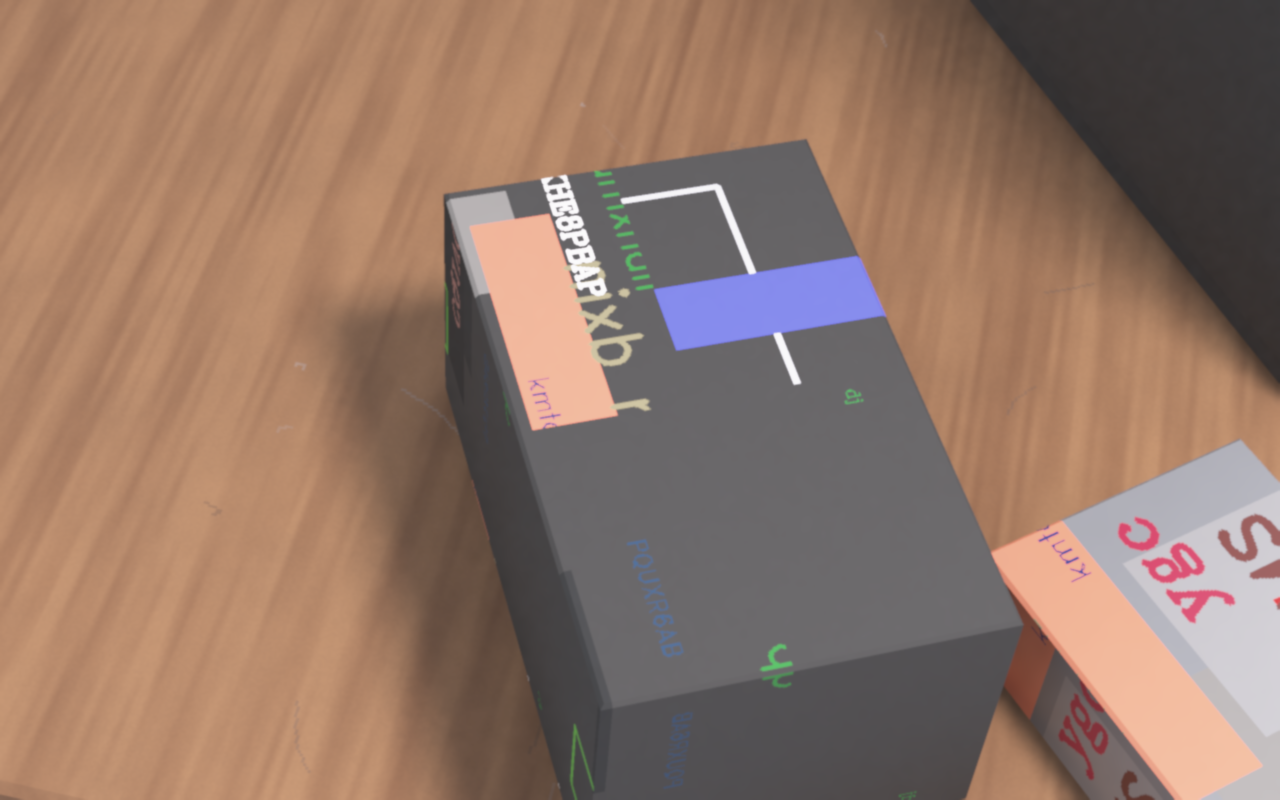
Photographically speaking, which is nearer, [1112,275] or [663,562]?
[663,562]

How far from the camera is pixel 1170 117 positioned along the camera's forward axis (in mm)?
544

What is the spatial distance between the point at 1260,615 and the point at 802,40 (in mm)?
216

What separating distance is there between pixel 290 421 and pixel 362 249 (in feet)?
0.179

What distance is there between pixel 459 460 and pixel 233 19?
0.514ft

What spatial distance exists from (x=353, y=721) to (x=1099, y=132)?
0.243 metres

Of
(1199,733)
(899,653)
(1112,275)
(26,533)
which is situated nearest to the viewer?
(899,653)

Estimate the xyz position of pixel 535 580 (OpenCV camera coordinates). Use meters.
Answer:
(-0.020, 0.035, 0.448)

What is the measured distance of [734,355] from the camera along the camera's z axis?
0.455 meters

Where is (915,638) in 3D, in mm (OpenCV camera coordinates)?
(49, 43, 415)

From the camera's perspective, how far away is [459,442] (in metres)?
0.519

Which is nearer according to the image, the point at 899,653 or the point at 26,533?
the point at 899,653

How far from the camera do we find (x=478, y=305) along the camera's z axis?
46.0 cm

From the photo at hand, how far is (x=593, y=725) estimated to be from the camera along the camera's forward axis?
0.412 m

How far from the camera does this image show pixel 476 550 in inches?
19.69

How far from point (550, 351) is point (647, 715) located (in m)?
0.081

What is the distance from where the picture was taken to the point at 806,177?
0.488 metres

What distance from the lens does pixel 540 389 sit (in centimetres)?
44.7

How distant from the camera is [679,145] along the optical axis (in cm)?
58.3

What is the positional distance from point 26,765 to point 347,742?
0.063 meters

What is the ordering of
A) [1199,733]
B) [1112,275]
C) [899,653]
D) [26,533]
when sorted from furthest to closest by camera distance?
[1112,275]
[26,533]
[1199,733]
[899,653]

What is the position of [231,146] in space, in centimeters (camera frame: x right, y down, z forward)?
(-10.1, -6.3, 57.4)

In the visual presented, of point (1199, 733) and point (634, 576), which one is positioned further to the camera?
point (1199, 733)
